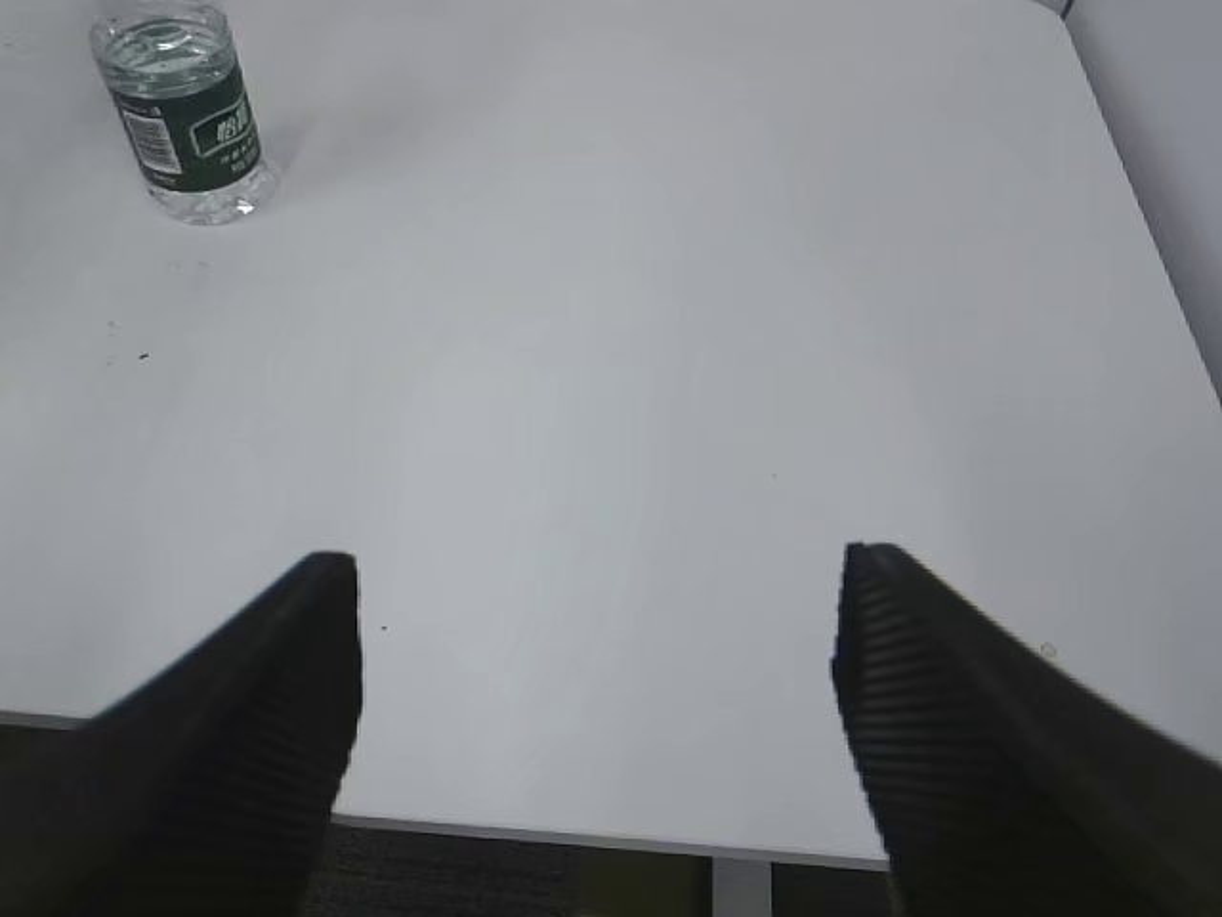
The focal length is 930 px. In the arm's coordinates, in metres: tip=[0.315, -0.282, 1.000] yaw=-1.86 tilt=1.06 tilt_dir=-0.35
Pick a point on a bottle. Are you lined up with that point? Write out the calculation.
Bottle: pixel (163, 52)
Spot straight below the gripper: (517, 915)
Gap right in the picture ~ -0.172 m
Gap up in the picture ~ 0.325 m
Picture right, in the arm's axes = (cos(yaw), sin(yaw)) = (cos(-1.86), sin(-1.86)) = (-0.285, -0.958)
Picture up, in the arm's axes = (-sin(yaw), cos(yaw)) = (0.958, -0.285)
Move = gap right * picture right + gap up * picture up = -0.172 * (-0.285, -0.958) + 0.325 * (0.958, -0.285) = (0.360, 0.072) m
New position = tip + move = (0.315, -0.282) + (0.360, 0.072) = (0.675, -0.210) m
Distance to move = sqrt(0.360**2 + 0.072**2) = 0.367 m
Lined up (within 0.02 m)? 0.367 >= 0.02, so no
